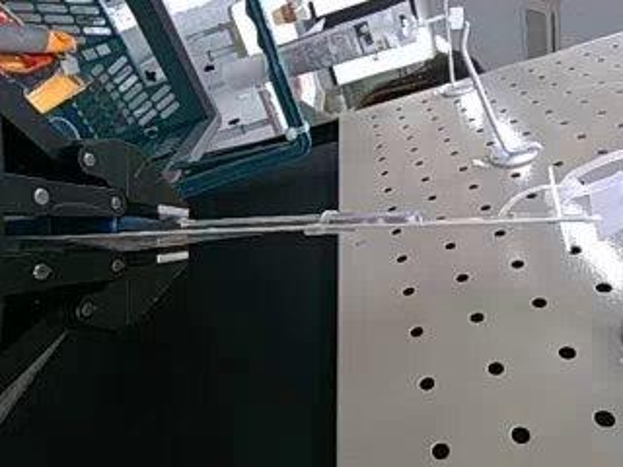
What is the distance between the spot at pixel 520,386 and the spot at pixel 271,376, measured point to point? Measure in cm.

12.2

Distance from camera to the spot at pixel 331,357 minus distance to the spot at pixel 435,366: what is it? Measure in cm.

4.2

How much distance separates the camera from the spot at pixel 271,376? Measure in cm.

22.3

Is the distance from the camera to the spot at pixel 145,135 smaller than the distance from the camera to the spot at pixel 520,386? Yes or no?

No.

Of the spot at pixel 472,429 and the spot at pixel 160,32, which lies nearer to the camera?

spot at pixel 472,429

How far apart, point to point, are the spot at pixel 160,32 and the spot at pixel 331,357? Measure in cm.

35.4

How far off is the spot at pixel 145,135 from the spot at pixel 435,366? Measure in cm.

40.7

